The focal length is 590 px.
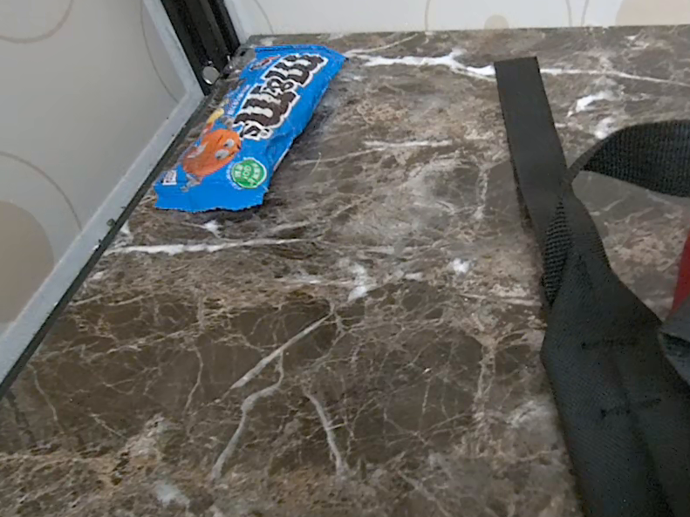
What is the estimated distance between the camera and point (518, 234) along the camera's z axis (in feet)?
0.831

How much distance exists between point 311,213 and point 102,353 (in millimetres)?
105

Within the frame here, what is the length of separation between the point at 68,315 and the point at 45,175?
11.0cm

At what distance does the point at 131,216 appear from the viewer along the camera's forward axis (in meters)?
0.333

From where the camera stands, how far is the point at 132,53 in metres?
0.432

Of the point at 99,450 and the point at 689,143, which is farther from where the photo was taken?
the point at 99,450

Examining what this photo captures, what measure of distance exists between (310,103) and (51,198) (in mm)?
152

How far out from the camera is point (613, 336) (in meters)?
0.193

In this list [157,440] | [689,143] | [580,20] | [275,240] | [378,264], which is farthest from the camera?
[580,20]

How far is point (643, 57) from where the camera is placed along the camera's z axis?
1.064ft

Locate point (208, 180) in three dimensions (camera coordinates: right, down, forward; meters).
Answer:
(-0.060, -0.034, 0.311)

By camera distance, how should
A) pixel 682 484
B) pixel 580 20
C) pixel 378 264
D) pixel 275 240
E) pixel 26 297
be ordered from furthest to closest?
pixel 580 20 → pixel 26 297 → pixel 275 240 → pixel 378 264 → pixel 682 484

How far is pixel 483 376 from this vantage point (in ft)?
0.686

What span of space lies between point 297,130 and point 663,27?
0.763ft

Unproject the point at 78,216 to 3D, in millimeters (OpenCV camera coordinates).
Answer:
(-146, -20, 389)

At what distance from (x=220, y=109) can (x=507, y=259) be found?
0.181 meters

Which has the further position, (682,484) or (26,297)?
(26,297)

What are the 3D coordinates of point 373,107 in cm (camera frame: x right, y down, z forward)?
(2.1, -8.1, 35.2)

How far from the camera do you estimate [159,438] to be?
232 millimetres

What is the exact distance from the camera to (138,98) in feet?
1.424

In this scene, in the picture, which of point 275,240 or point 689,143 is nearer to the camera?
point 689,143

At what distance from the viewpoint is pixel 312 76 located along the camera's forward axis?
0.348m

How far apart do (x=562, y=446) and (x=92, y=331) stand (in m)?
0.202
